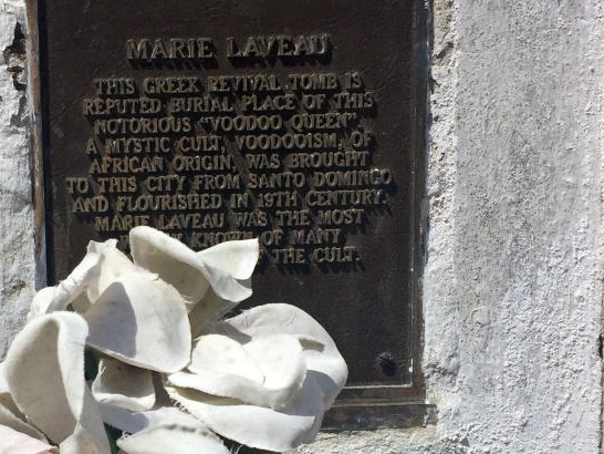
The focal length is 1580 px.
d(the "marie laveau" inscription at pixel x=236, y=146, the bronze plaque at pixel x=242, y=95) ... 3.7 cm
the bronze plaque at pixel x=242, y=95 distance to camera ... 113.5 cm
the "marie laveau" inscription at pixel x=236, y=146 depth from viewpoint ... 113.9 cm
3D distance between the surface at x=428, y=384 and the surface at x=407, y=13 ... 27.3 cm
the surface at x=425, y=282 depth from viewpoint ... 116.9 cm
the surface at x=18, y=106 distance from lens ... 113.1 cm
